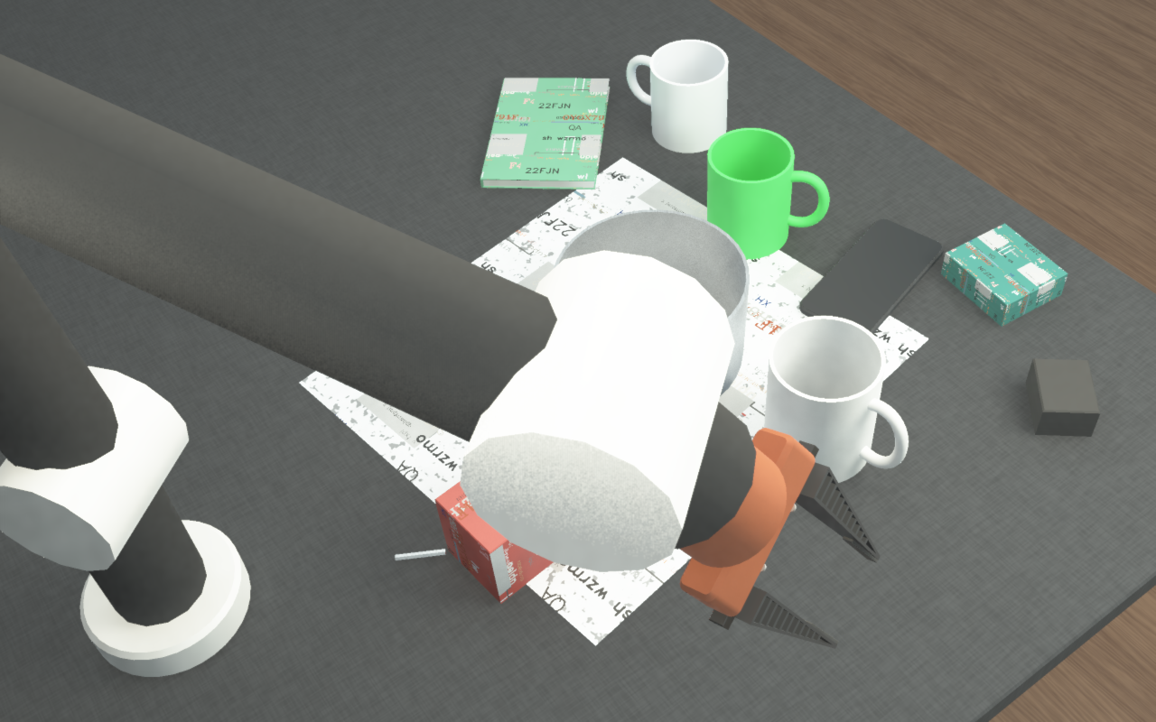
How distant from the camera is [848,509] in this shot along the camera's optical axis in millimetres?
666

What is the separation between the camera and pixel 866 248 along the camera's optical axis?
119.4 centimetres

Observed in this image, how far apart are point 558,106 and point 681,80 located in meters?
0.137

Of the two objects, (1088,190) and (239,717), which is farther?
(1088,190)

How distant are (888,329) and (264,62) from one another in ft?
2.674

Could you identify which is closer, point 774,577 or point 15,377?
point 15,377

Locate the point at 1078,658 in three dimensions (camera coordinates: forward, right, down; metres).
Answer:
(1.589, 0.641, 0.381)

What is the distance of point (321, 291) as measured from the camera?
524 millimetres

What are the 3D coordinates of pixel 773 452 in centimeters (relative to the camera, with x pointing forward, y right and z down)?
(61.9, 9.7, 4.6)

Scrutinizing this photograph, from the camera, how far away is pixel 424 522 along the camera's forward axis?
3.382 feet

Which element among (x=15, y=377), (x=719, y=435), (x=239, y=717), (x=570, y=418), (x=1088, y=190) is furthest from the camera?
(x=1088, y=190)

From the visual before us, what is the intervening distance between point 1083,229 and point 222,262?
187.2 cm

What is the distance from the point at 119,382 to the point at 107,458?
0.187 feet

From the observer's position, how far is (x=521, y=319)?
0.521 m

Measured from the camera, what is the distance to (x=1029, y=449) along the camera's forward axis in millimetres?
1037

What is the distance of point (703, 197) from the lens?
1272mm

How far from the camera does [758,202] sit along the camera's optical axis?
3.782 feet

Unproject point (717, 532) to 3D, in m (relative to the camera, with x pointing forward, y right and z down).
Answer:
(0.573, 0.064, 0.079)

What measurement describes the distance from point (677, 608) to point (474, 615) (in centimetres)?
15.8

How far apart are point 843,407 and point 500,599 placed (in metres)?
0.304

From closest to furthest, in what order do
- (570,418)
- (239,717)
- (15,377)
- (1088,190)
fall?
1. (570,418)
2. (15,377)
3. (239,717)
4. (1088,190)

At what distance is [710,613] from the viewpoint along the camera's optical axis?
956 mm
